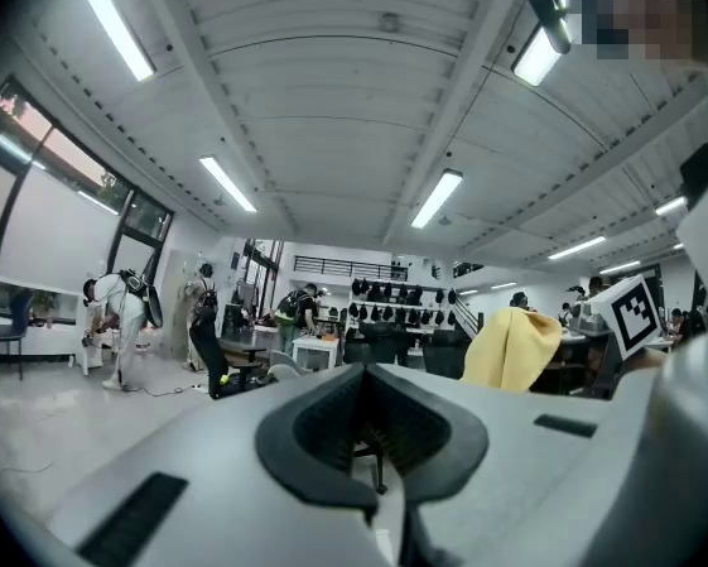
Quick one: depth of the spot at (x=432, y=111)? (Unit: m)
1.20 m.
How far off is the spot at (x=417, y=330) from whoever took this picture? (Unit: m)
3.17 m.
The spot at (x=362, y=282) from the spot at (x=417, y=330), distance? (Unit: m)
1.27 m.
What's the range from the camera to the spot at (x=380, y=320)? (Unit: m)
3.27 m.
From where this photo was taken, how far away is the spot at (x=430, y=203)? (Unit: m)
2.00 m.
